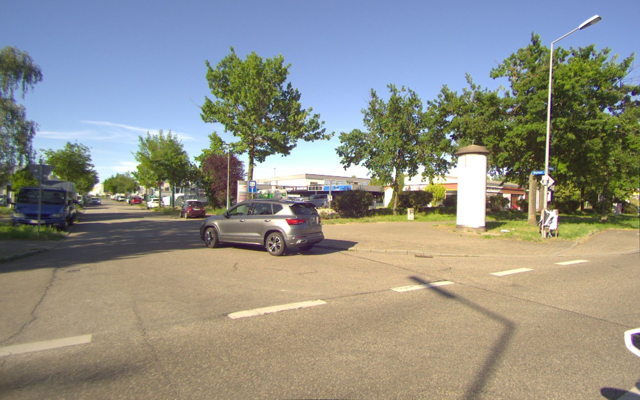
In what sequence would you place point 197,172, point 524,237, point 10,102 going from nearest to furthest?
point 524,237
point 10,102
point 197,172

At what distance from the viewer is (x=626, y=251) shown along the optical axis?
11.2m

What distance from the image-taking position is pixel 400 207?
26733 mm

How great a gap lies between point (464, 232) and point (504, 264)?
7084 mm

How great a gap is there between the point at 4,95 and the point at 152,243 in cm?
2760

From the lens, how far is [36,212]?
12.7m

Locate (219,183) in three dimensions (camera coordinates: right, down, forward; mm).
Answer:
(-10054, -1750, 32032)

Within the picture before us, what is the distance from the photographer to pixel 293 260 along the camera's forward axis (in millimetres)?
8453

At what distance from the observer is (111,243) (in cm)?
1094

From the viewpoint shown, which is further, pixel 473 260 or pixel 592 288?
pixel 473 260

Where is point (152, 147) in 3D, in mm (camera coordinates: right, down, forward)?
(-22766, -7017, 43965)

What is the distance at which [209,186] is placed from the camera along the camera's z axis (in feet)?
123

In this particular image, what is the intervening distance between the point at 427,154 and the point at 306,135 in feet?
31.5

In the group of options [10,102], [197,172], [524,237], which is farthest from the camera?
[197,172]

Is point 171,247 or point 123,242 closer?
point 171,247

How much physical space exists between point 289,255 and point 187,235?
663cm

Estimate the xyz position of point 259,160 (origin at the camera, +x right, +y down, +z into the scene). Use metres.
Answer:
(-3.81, -2.47, 20.02)

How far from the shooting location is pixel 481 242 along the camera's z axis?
39.5ft

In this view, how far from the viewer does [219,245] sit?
406 inches

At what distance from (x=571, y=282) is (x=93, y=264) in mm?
10305

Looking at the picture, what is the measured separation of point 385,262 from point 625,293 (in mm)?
4562

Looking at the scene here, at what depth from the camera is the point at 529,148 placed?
801 inches

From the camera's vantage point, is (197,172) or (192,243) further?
(197,172)
